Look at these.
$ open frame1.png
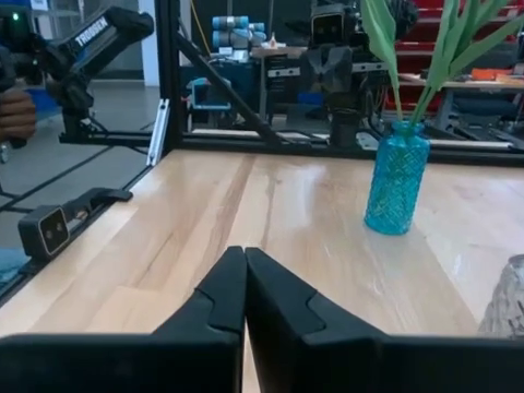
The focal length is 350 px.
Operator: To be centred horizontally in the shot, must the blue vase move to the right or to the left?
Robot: left
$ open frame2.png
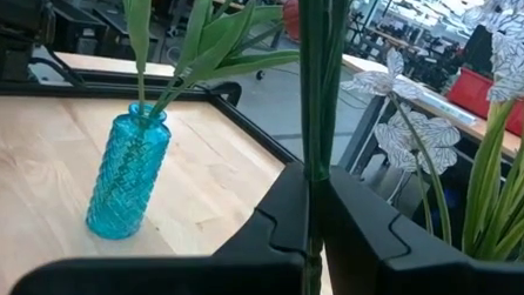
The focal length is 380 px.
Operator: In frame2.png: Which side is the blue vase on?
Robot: left
